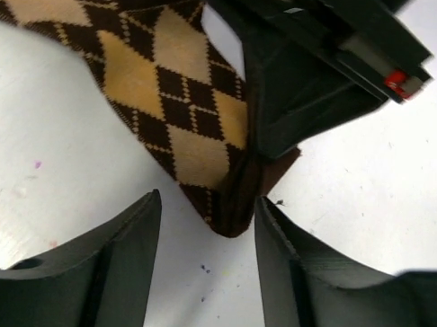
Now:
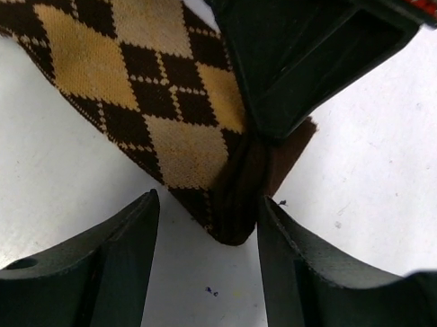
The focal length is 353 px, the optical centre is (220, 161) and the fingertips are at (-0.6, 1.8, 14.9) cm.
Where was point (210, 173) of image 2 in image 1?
[214, 176]
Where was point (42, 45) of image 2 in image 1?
[100, 61]
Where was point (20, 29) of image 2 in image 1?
[86, 47]
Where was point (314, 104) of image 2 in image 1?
[304, 137]
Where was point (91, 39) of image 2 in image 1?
[135, 60]
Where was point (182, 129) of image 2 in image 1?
[196, 139]
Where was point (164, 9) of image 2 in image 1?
[193, 43]
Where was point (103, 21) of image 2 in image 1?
[146, 47]
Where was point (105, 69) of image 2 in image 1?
[142, 85]
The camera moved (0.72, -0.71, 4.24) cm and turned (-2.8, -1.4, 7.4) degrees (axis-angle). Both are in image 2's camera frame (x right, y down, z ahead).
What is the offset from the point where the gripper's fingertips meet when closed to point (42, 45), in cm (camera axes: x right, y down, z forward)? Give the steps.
Match in image 1: (100, 61)
Lens distortion: small
Without the rotation = (100, 61) rotated by (2.8, 1.4, -7.4) degrees = (95, 59)
Shift in x = 95 - 42 = 53 px
Pixels from centre = 95 - 220 = -125 px
Depth = (focal length * move right - pixels from centre * move ahead) / shift = (353 * 0.72 - (-125) * 4.24) / 53 = (254.16 - (-530)) / 53 = 784.16 / 53 = 14.8 cm
Right of the camera = (x - centre x) * depth / focal length = (42 - 220) * 14.8 / 353 = -7.5 cm
Down from the camera = (y - centre y) * depth / focal length = (45 - 161) * 14.8 / 353 = -4.9 cm
Offset = (right, down, depth) - fingertips = (-7.5, -4.9, 14.8) - (-0.6, 1.8, 14.9) = (-6.9, -6.7, -0.1) cm
Would closing now pinch that exact spot? no
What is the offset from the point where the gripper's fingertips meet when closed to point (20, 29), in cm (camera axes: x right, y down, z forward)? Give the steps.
Match in image 1: (86, 47)
Lens distortion: small
Without the rotation = (86, 47) rotated by (2.8, 1.4, -7.4) degrees = (79, 47)
Shift in x = 79 - 20 = 59 px
Pixels from centre = 79 - 220 = -141 px
Depth = (focal length * move right - pixels from centre * move ahead) / shift = (353 * 0.72 - (-141) * 4.24) / 59 = (254.16 - (-597.84)) / 59 = 852 / 59 = 14.4 cm
Right of the camera ~ -8.3 cm
Down from the camera ~ -5.5 cm
Offset = (right, down, depth) - fingertips = (-8.3, -5.5, 14.4) - (-0.6, 1.8, 14.9) = (-7.7, -7.3, -0.5) cm
Would closing now pinch that exact spot? no
